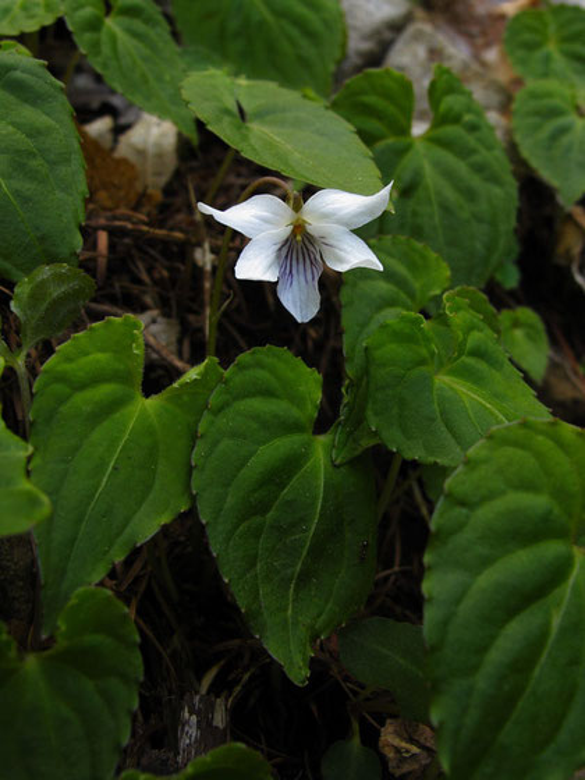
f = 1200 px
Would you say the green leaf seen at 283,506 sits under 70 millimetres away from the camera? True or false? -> false
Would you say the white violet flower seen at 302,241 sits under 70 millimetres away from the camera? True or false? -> false
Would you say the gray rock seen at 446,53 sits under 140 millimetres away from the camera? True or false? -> false
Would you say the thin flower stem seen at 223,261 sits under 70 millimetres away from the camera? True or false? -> false
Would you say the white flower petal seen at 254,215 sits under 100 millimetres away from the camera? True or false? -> false
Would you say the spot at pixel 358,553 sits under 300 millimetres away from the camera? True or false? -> true
